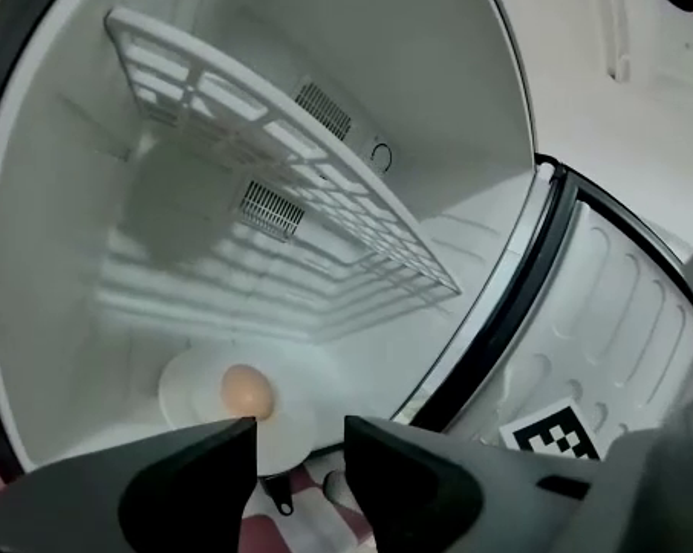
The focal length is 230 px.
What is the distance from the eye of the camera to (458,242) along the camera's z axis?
310 millimetres

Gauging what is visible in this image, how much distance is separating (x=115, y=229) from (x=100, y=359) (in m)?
0.137

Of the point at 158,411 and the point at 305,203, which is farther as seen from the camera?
the point at 305,203

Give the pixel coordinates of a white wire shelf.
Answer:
(288, 179)

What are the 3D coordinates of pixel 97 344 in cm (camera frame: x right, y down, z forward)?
(-21.5, 5.3, 12.5)

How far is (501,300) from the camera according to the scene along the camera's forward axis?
261mm

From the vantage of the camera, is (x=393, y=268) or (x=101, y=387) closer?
(x=101, y=387)

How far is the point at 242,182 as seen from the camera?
0.249 metres

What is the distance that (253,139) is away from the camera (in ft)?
0.421

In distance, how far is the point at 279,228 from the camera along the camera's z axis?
0.304m

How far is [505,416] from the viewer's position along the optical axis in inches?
9.06

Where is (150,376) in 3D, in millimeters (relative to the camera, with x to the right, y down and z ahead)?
(-167, 84, 142)

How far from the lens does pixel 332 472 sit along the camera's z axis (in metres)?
0.220

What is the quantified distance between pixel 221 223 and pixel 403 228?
205 mm

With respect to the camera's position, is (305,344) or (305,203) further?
(305,344)

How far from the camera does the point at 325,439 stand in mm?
208

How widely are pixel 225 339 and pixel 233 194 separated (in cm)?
18.3

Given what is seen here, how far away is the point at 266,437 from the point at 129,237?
25.1 centimetres

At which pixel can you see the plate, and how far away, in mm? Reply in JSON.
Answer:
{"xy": [222, 397], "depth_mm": 171}
